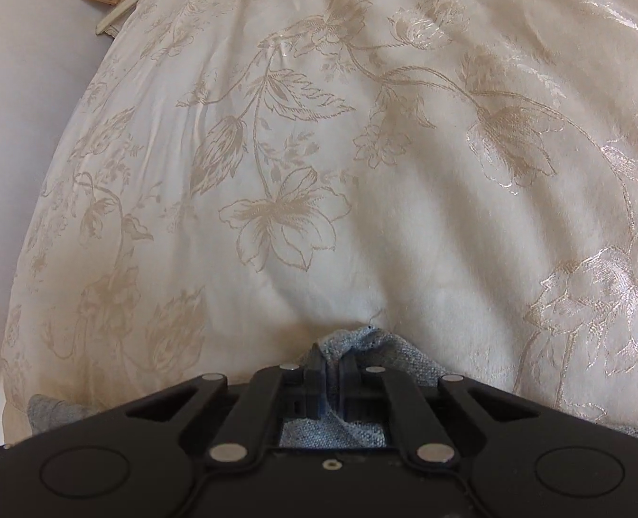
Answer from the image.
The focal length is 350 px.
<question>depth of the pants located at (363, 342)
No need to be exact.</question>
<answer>0.13 m</answer>
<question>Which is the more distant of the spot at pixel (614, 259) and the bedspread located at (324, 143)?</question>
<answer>the bedspread located at (324, 143)</answer>
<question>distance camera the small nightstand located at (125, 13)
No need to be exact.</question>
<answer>1.01 m</answer>
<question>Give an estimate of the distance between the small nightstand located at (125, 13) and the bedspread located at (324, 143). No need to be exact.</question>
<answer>1.48 m</answer>
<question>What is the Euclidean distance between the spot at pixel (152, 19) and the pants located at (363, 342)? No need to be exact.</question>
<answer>0.59 m</answer>
